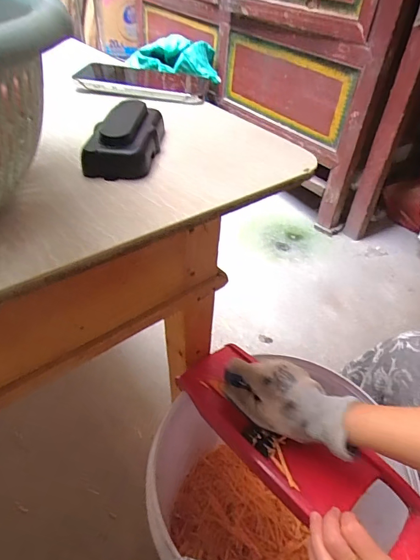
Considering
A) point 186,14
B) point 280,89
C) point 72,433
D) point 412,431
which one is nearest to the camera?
point 412,431

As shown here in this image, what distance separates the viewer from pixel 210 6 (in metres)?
1.35

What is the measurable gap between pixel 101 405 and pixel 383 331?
75.8 cm

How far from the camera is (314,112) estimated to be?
1.23m

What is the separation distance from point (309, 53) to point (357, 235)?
602mm

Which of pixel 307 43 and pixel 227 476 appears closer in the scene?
pixel 227 476

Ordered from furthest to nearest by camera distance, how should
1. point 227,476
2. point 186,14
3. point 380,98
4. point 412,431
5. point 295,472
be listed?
point 186,14 > point 380,98 > point 227,476 > point 295,472 > point 412,431

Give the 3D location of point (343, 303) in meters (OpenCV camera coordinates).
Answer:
(0.397, 0.069, 1.120)

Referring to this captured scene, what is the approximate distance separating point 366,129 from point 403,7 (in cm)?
31.0

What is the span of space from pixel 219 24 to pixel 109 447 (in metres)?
1.43

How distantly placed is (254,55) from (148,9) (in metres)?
0.67

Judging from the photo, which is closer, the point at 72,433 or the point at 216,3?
the point at 72,433

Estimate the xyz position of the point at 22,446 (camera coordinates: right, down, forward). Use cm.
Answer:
(-36.7, 32.6, 74.2)

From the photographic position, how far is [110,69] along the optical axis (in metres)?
0.47

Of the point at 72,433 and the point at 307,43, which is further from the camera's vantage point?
the point at 307,43

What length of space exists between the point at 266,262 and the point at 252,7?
0.82 metres

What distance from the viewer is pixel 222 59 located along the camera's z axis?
4.619ft

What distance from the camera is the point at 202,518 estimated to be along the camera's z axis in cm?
60.4

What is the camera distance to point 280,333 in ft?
3.36

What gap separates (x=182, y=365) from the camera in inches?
20.00

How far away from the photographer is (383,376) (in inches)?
18.89

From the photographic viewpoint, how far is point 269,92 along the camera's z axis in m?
1.31

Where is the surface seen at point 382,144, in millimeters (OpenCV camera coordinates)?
(522, -409, 1146)
